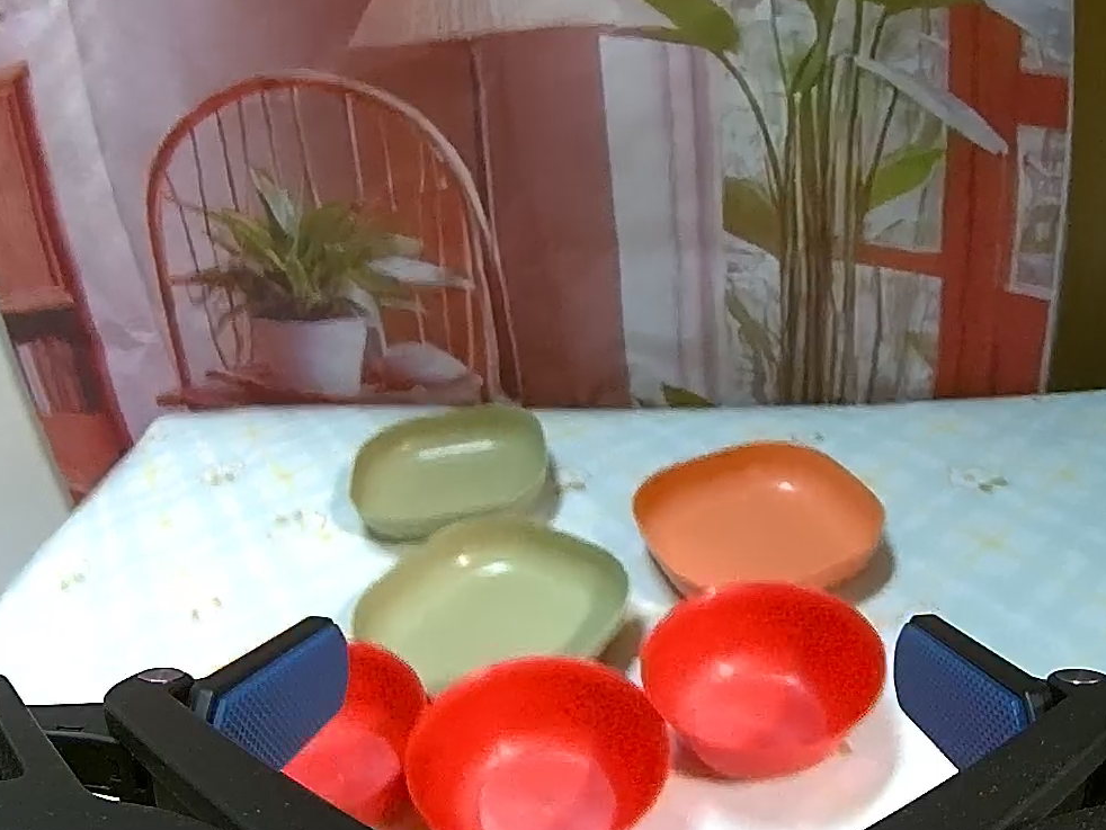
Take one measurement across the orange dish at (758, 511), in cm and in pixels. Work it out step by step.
True span ≈ 15.8 cm
Edge pixels: (636, 522), (884, 514)
Apparent span = √((884 - 636)² + (522 - 514)²) = 248 px
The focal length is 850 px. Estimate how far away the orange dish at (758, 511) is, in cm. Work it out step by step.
Depth = focal length × true span / apparent span = 850 × 15.8 / 248 = 54.2 cm
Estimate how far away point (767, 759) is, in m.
0.358
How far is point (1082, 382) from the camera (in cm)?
70.2
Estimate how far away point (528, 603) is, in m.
0.497
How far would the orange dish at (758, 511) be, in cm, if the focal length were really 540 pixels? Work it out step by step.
Depth = focal length × true span / apparent span = 540 × 15.8 / 248 = 34.4 cm
